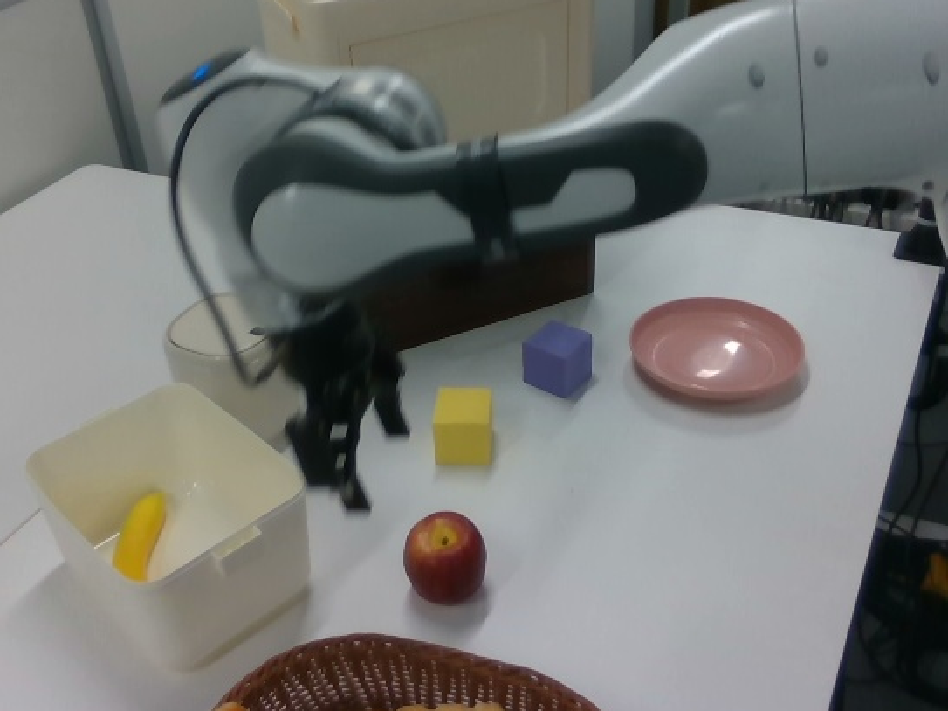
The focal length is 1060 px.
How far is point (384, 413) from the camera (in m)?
0.862
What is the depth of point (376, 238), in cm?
57.2
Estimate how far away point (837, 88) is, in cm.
53.5
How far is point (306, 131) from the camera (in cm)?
59.0
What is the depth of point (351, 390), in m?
0.778
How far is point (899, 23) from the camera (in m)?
0.531
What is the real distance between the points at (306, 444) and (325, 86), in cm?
25.2
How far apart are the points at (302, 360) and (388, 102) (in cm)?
20.6
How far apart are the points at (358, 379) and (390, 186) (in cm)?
26.8
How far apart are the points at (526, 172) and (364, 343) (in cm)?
24.9
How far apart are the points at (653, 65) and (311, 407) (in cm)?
34.6
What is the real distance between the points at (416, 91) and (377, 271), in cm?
13.6
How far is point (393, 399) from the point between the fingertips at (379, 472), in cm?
5.9
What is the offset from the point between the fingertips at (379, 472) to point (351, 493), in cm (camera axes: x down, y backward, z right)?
0.6, 5.6, -2.0
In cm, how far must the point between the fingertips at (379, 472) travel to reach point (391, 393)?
6.3
